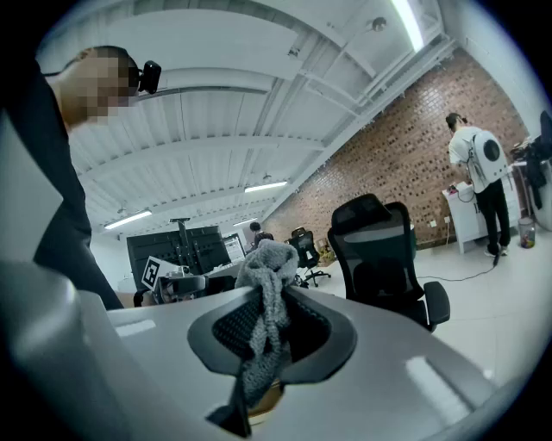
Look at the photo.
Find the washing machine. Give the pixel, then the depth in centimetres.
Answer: I can't tell, because I don't see any washing machine.
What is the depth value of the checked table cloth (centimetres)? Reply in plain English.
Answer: This photo doesn't show any checked table cloth.
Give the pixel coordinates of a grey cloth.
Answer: (272, 307)
